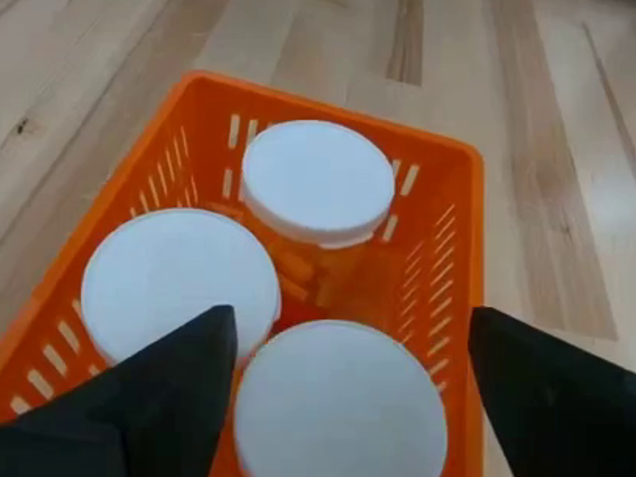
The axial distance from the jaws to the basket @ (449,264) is 0.057 metres.
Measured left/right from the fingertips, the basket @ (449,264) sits 0.035 metres right.
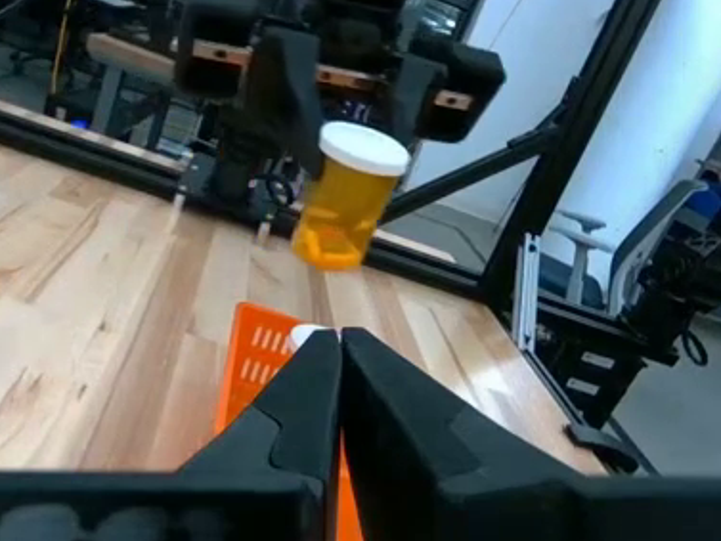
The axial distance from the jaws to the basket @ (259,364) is 0.281 metres.
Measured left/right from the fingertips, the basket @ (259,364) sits 0.033 metres left.
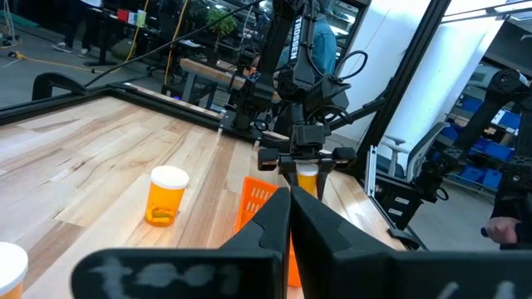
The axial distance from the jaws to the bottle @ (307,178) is 0.359 metres.
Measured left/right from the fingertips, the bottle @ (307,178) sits 0.061 metres right.
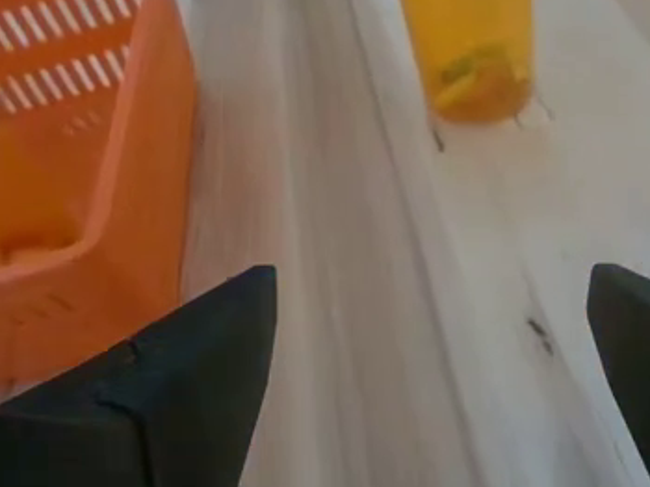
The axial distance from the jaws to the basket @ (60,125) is 0.146 metres.
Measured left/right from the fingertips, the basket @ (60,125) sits 0.144 metres left.
